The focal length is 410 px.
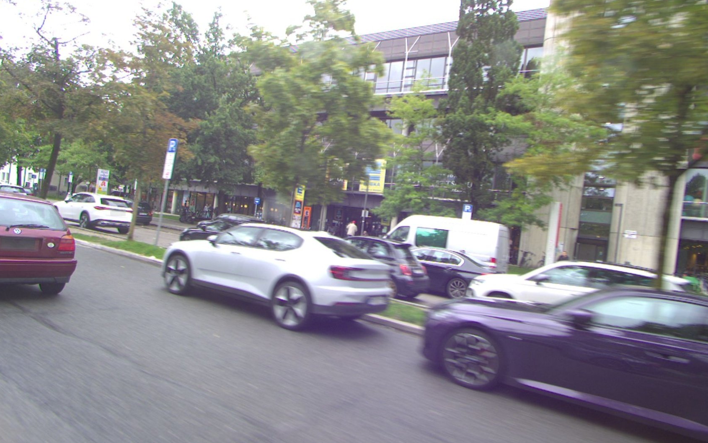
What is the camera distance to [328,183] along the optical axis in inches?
405

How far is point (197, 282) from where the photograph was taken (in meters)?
7.32

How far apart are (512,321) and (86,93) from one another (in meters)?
18.5

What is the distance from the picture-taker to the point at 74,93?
16.7 metres

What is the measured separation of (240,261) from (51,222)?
9.21 feet

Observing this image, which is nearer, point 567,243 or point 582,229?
point 567,243

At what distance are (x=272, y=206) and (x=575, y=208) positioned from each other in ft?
99.4

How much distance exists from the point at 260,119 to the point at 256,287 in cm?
491

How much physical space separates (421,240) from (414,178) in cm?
885

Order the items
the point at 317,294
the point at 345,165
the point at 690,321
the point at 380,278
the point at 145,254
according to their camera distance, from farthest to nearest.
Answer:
the point at 145,254
the point at 345,165
the point at 380,278
the point at 317,294
the point at 690,321

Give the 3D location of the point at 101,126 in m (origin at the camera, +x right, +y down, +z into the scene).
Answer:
(-8.65, -3.12, 14.54)

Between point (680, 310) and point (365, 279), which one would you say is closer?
point (680, 310)

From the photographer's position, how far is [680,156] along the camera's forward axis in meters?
5.94

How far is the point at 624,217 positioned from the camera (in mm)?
26070

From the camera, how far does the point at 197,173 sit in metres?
36.3

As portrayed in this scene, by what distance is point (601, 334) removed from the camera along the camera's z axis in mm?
3945

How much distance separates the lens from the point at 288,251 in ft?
21.6

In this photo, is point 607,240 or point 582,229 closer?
point 607,240

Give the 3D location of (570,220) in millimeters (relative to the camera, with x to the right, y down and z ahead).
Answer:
(14786, -92, 27709)

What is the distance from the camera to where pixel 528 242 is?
29.0m

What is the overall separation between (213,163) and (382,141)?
23.1m

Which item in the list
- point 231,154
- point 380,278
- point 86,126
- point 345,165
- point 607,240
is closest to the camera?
point 380,278

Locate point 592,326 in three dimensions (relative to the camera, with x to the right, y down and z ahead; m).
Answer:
(2.42, 1.02, 4.09)
